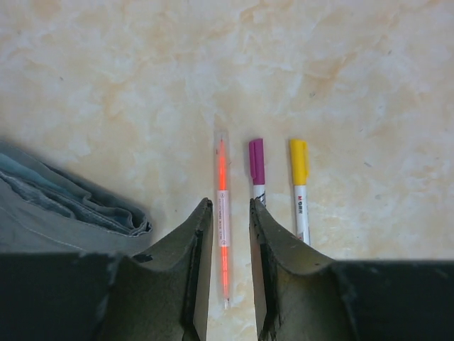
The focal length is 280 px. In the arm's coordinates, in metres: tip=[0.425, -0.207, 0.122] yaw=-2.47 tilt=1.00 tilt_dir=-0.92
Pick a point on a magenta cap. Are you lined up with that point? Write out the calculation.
Magenta cap: at (256, 145)
Spot straight below the gripper: (231, 207)
Offset right in the image ≈ 0.022 m
Offset up in the image ≈ 0.053 m
Image right, in the arm's axes = (cos(yaw), sin(yaw)) = (cos(-2.47), sin(-2.47)) = (-0.783, -0.622)
Image up, in the arm's axes = (-sin(yaw), cos(yaw)) = (0.622, -0.783)
Move = offset right × image right + offset up × image up = 0.022 × (-0.783, -0.622) + 0.053 × (0.622, -0.783) = (0.016, -0.055) m
New position = tip + move = (0.425, -0.207) + (0.016, -0.055) = (0.441, -0.262) m
Distance to move = √(0.016² + (-0.055)²) = 0.057 m
Lined up (within 0.02 m)? 0.057 ≥ 0.02, so no
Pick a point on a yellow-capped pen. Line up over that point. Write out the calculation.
Yellow-capped pen: at (299, 145)
Spot straight below the gripper: (231, 207)
Offset right in the image ≈ 0.059 m
Offset up in the image ≈ 0.052 m
Image right, in the arm's axes = (cos(yaw), sin(yaw)) = (cos(-2.47), sin(-2.47)) = (-0.783, -0.622)
Image up, in the arm's axes = (-sin(yaw), cos(yaw)) = (0.622, -0.783)
Move = offset right × image right + offset up × image up = 0.059 × (-0.783, -0.622) + 0.052 × (0.622, -0.783) = (-0.014, -0.077) m
New position = tip + move = (0.425, -0.207) + (-0.014, -0.077) = (0.411, -0.284) m
Distance to move = √((-0.014)² + (-0.077)²) = 0.078 m
Lined up before moving (within 0.02 m)? 0.078 ≥ 0.02, so no
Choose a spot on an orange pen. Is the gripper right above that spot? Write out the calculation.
Orange pen: at (221, 136)
Spot straight below the gripper: (231, 207)
Offset right in the image ≈ -0.009 m
Offset up in the image ≈ 0.063 m
Image right, in the arm's axes = (cos(yaw), sin(yaw)) = (cos(-2.47), sin(-2.47)) = (-0.783, -0.622)
Image up, in the arm's axes = (-sin(yaw), cos(yaw)) = (0.622, -0.783)
Move = offset right × image right + offset up × image up = -0.009 × (-0.783, -0.622) + 0.063 × (0.622, -0.783) = (0.046, -0.044) m
New position = tip + move = (0.425, -0.207) + (0.046, -0.044) = (0.471, -0.251) m
Distance to move = √(0.046² + (-0.044)²) = 0.064 m
Lined up (within 0.02 m)? 0.064 ≥ 0.02, so no
